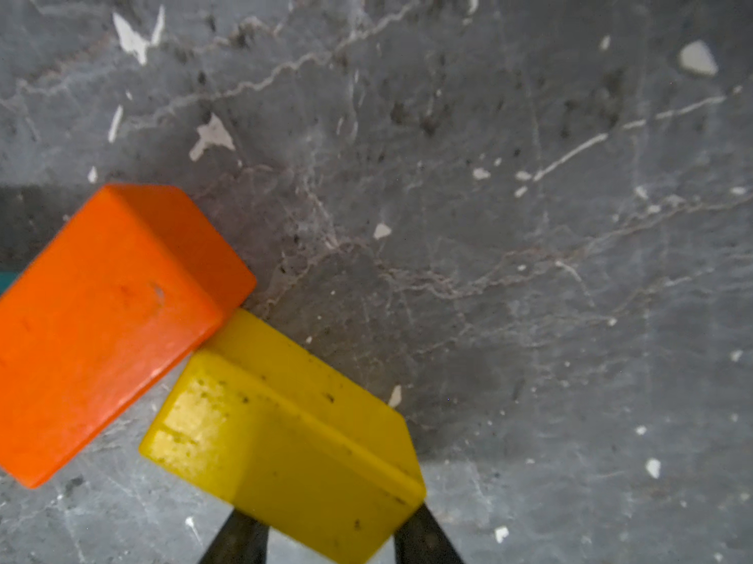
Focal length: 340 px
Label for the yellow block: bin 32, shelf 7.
Determine the length of the yellow block seen at (283, 446).
Answer: 0.057 meters
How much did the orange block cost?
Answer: Can't tell from the photo.
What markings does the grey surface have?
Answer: Pale veins and white flecks.
depth from camera for the yellow block seen at (283, 446)
Answer: 0.071 meters
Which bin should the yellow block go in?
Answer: Bin 32.
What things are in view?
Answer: An orange block, a yellow block, a bit of something teal at the left edge, and dark gripper tips at the bottom, over a grey stone-like surface.
